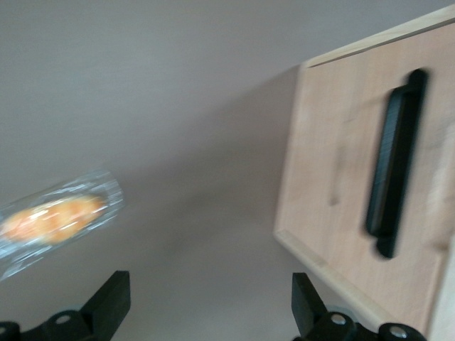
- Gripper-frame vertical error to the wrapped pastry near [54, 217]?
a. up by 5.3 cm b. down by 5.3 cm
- b
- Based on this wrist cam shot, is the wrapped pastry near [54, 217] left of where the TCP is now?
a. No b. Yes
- b
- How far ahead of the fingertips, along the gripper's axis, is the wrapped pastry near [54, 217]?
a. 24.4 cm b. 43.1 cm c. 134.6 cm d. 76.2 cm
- a
